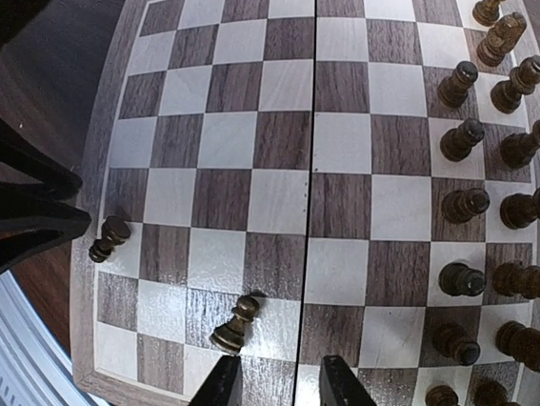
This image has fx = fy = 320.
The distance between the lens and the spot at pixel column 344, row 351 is 137 mm.
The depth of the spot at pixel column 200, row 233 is 159 mm.
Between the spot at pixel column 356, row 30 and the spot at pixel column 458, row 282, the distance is 138 mm.
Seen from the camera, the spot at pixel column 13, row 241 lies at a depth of 114 mm.
